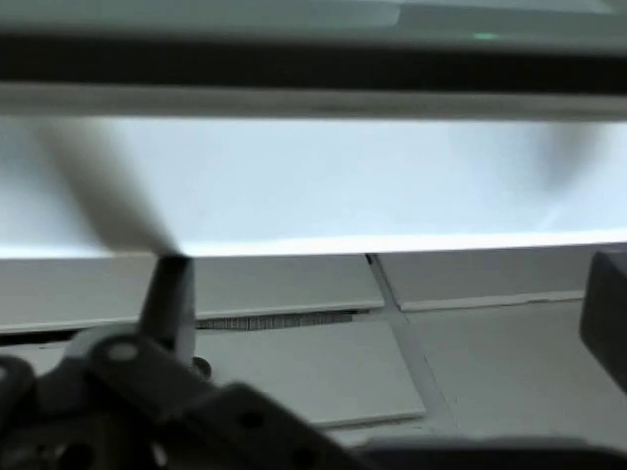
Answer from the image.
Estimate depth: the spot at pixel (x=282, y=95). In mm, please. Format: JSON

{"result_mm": 126}

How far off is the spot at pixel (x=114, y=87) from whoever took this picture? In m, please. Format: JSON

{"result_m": 0.118}

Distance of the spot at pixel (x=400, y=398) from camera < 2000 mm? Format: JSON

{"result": true}

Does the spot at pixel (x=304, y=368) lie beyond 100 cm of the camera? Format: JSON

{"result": false}

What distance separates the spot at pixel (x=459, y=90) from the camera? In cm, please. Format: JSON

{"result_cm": 13.6}

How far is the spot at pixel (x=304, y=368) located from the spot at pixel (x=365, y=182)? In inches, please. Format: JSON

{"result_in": 22.0}

